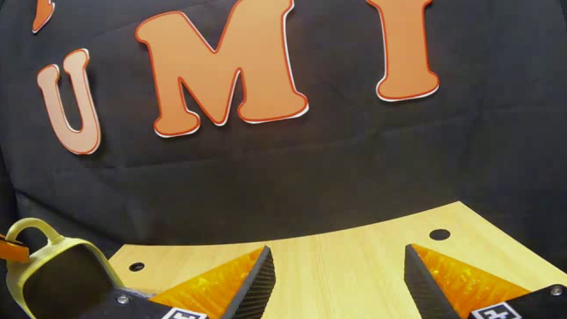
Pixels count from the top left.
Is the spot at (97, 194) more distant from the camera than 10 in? Yes
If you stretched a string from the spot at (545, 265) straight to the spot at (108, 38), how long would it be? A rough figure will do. Around 44 in
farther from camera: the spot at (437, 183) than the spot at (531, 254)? Yes
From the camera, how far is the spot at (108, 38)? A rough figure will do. Around 20 in
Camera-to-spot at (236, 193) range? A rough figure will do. Around 27 in
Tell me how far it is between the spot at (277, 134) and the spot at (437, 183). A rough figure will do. Around 18 in
